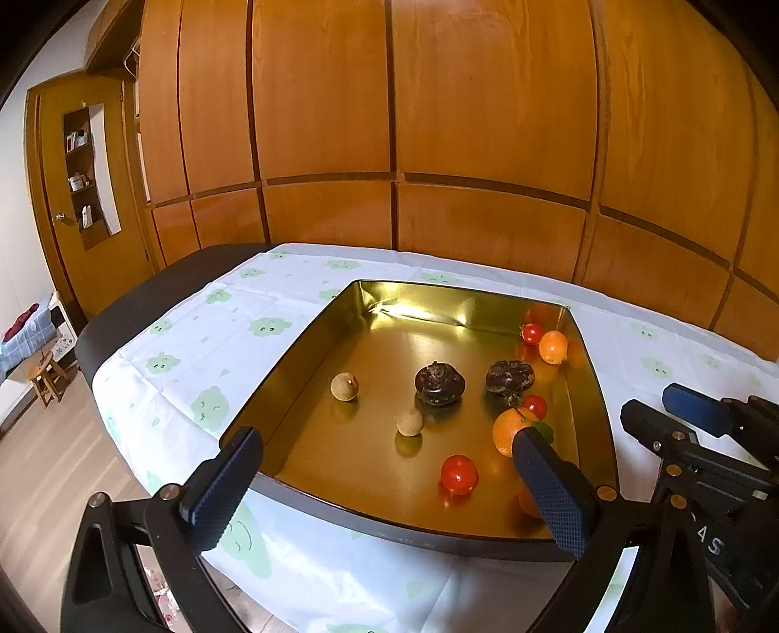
Is the x-value of the pale round fruit seen at <344, 385> larger than that of the small orange fruit seen at <510, 420> in the image?
Answer: no
Tapping the pale round fruit seen at <344, 385> on its left side as the camera sees it: will that move the pale round fruit seen at <344, 385> away from the small orange fruit seen at <510, 420>?
Answer: no
